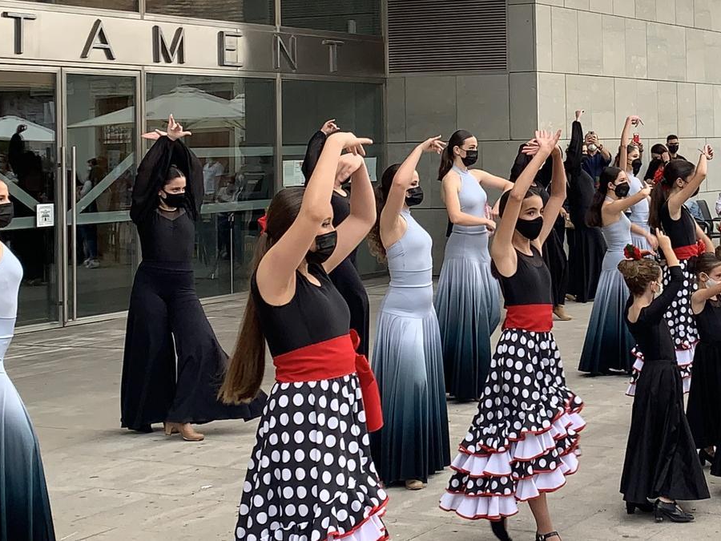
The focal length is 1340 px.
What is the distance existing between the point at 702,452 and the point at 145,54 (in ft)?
32.5

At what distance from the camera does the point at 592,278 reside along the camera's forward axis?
55.2 feet

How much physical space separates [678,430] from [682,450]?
0.10 meters

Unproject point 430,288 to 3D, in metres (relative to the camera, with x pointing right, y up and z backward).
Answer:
(0.42, -0.11, -8.11)

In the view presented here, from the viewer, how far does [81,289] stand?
601 inches

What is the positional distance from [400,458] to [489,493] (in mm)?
1384

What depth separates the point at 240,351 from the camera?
475cm

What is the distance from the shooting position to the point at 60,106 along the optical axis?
48.1ft

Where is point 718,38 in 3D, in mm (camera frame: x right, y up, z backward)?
(6420, 4156, -24160)

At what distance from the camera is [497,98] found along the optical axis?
19131 millimetres

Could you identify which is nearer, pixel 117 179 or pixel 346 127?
pixel 117 179

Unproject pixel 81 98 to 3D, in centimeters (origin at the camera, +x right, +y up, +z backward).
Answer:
(-312, 191, -1501)

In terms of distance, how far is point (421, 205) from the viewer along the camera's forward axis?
1961cm

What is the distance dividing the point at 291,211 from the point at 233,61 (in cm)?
1292

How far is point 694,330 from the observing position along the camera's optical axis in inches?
396

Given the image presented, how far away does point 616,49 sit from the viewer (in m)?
20.8

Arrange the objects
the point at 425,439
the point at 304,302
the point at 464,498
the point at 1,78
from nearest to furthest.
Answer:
the point at 304,302, the point at 464,498, the point at 425,439, the point at 1,78

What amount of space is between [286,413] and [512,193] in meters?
2.22

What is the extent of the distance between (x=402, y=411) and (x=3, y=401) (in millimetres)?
2582

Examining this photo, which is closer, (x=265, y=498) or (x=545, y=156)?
(x=265, y=498)

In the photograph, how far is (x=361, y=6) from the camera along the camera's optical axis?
19656mm

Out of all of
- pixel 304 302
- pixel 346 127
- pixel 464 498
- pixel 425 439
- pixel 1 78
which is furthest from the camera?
pixel 346 127

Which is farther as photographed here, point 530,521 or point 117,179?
point 117,179
